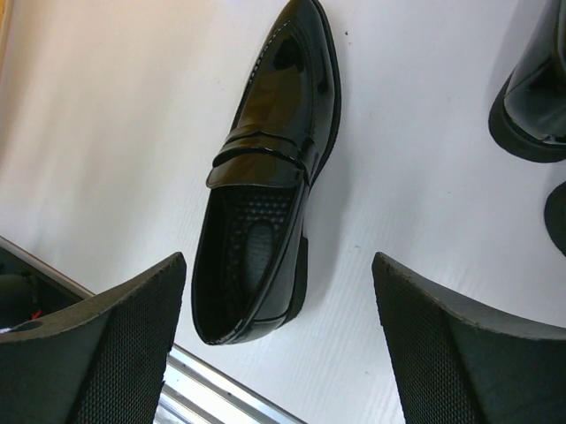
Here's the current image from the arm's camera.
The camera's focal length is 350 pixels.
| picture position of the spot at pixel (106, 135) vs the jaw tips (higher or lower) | Higher. |
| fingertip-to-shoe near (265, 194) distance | 13.7 cm. |
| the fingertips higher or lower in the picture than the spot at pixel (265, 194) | Lower. |
